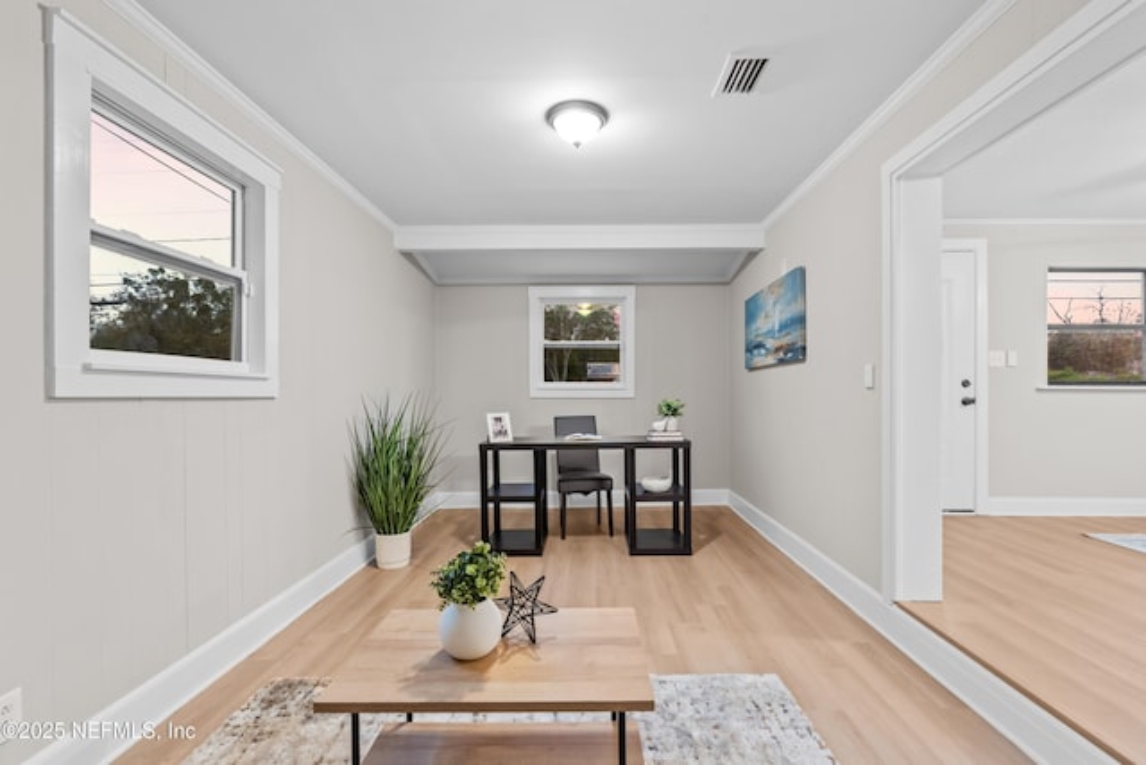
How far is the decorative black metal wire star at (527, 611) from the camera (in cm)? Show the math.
Edge pixels: (535, 579), (535, 644)
True size ≈ 19.1 cm
Apparent size = 644 − 579 = 65 px
Focal length ≈ 550 px
Distance from the camera = focal length × true size / apparent size = 550 × 19.1 / 65 = 161.6 cm
